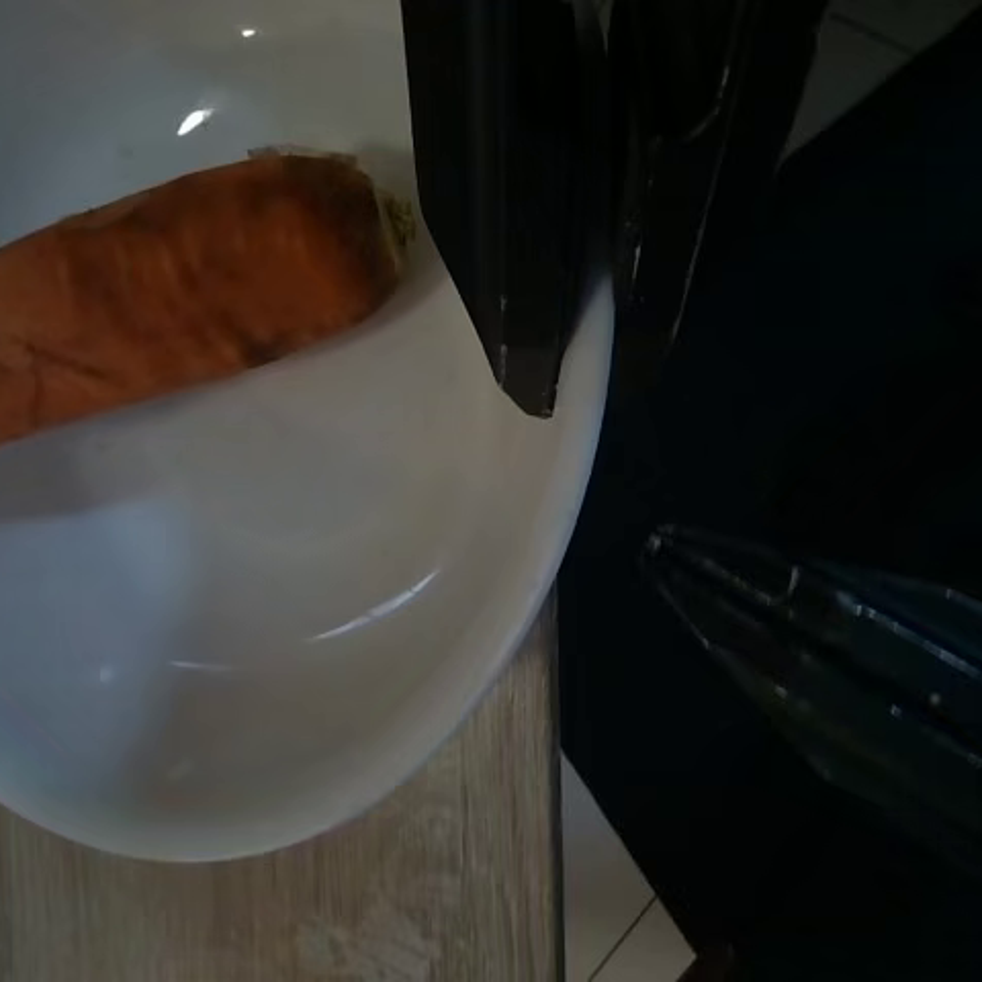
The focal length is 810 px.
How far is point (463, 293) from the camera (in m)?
0.08
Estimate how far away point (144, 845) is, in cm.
11.7
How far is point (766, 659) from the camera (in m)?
0.10
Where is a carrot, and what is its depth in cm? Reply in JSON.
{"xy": [84, 307], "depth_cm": 11.9}
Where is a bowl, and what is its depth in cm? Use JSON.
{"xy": [246, 674], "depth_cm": 14.2}
